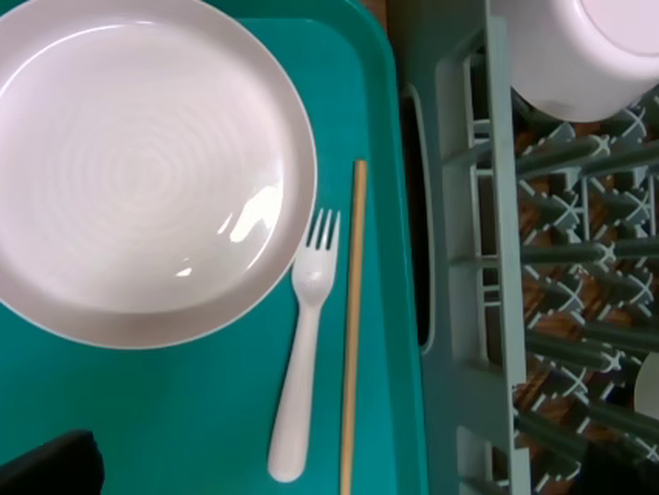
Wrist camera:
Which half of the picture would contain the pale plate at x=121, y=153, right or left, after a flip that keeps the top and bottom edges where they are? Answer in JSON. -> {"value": "right"}
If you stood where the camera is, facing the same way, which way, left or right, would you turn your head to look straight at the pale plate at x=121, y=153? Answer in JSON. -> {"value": "left"}
